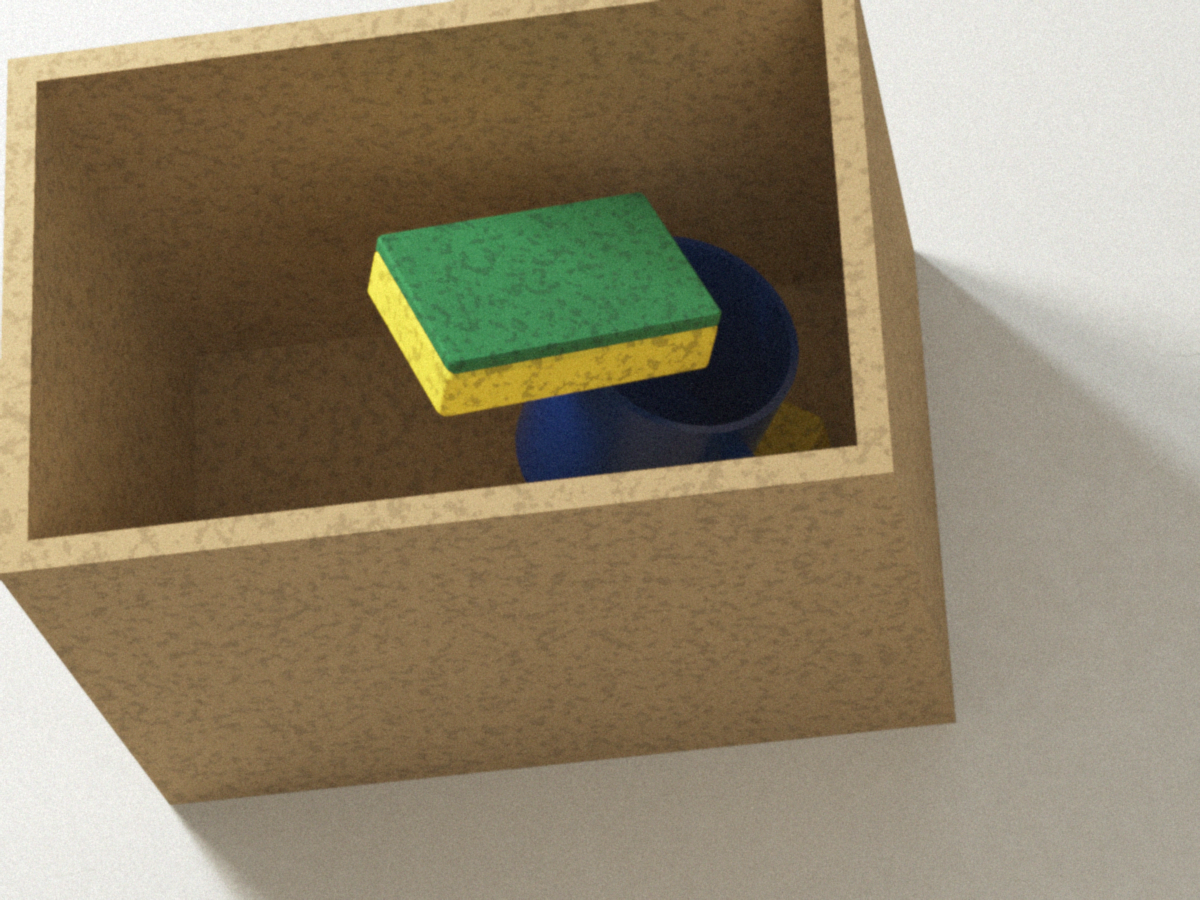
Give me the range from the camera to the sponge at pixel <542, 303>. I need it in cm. Its depth is about 139 centimeters.
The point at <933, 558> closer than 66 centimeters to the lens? No.
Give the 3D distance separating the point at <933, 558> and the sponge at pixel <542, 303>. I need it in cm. That's roughly 19 centimeters.
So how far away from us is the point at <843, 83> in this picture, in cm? 138 centimeters, roughly.
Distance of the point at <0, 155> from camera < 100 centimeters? No.
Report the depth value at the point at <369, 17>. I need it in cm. Its depth is about 143 centimeters.
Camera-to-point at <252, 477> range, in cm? Estimated at 160 centimeters.
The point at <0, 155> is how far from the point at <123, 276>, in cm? That's roughly 18 centimeters.
